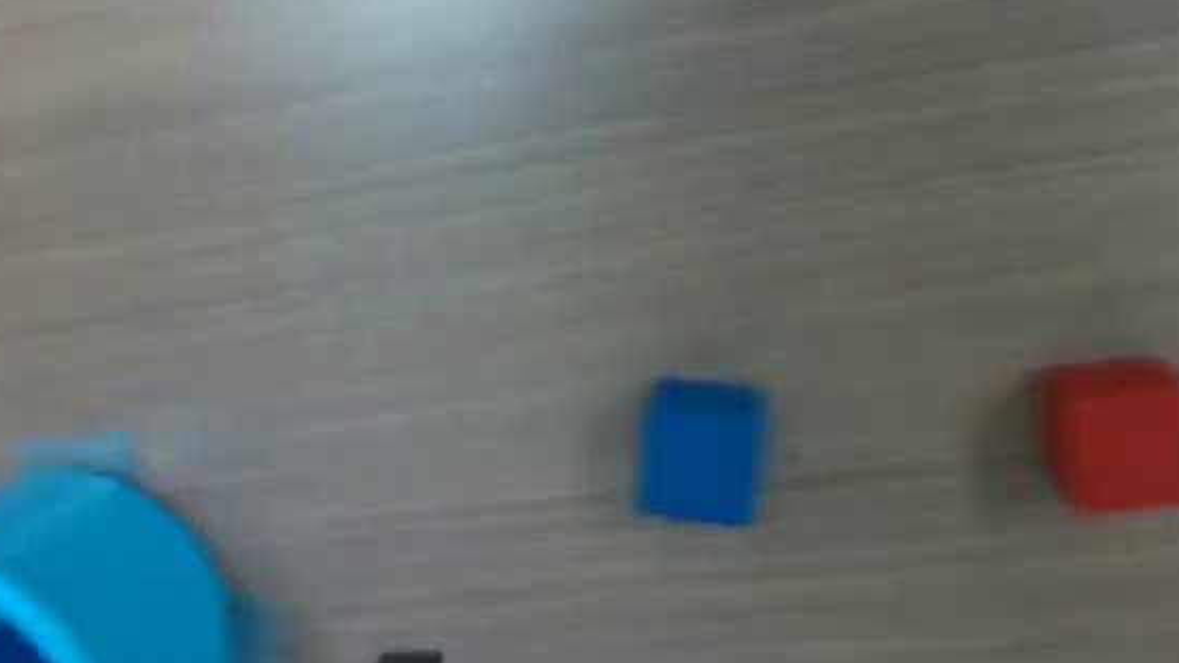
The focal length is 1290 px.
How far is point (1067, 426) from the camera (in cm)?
26.8
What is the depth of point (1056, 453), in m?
0.284
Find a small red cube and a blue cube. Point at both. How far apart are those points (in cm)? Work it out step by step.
Small red cube: at (1122, 419), depth: about 26.5 cm
Blue cube: at (706, 428), depth: about 27.7 cm
Difference across the image: about 8.2 cm
Depth difference = 27.7 - 26.5 = 1.2 cm
Total distance = sqrt(difference across the image^2 + depth difference^2) = sqrt(8.2^2 + 1.2^2) = 8.3 cm
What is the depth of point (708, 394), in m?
0.292
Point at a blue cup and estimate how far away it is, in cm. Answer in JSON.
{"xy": [69, 572], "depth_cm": 27.0}
